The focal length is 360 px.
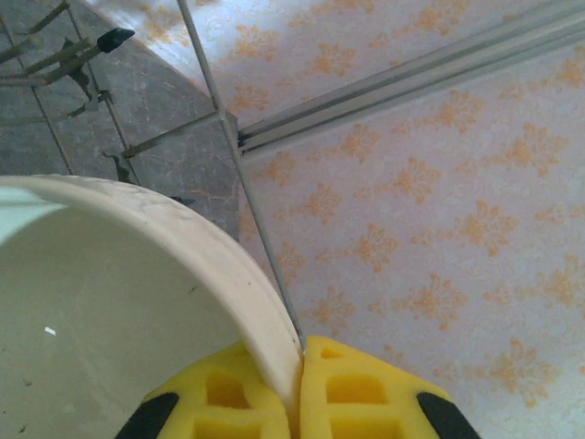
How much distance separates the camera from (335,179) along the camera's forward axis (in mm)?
483

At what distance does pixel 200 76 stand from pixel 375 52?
0.704ft

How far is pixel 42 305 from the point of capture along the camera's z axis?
11.5 centimetres

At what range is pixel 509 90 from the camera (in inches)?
15.58

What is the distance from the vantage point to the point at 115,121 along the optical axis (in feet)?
0.797

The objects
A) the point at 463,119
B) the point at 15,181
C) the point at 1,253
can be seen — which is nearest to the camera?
the point at 15,181

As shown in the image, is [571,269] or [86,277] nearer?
[86,277]

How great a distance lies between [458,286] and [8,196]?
39.0 centimetres

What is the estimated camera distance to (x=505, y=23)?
15.15 inches

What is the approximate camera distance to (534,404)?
322 millimetres

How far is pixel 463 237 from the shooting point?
38.6 centimetres

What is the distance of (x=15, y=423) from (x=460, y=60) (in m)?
0.475

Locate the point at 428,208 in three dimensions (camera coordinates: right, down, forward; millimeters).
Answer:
(156, -13, 412)

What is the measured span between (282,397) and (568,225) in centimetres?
38.6

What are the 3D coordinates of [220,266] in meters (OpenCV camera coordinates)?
(-0.014, 0.009, 0.071)

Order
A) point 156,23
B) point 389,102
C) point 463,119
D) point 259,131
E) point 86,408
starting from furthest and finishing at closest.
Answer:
point 259,131
point 389,102
point 463,119
point 156,23
point 86,408

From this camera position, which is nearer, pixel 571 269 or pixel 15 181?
pixel 15 181

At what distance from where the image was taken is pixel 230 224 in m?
0.458

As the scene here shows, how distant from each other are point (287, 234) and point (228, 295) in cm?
43.8

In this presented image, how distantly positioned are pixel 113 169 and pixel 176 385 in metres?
0.303

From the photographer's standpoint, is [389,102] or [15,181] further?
[389,102]

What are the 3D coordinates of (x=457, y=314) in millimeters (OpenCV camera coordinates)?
(171, 99, 371)

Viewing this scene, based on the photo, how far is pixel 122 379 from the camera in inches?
4.89
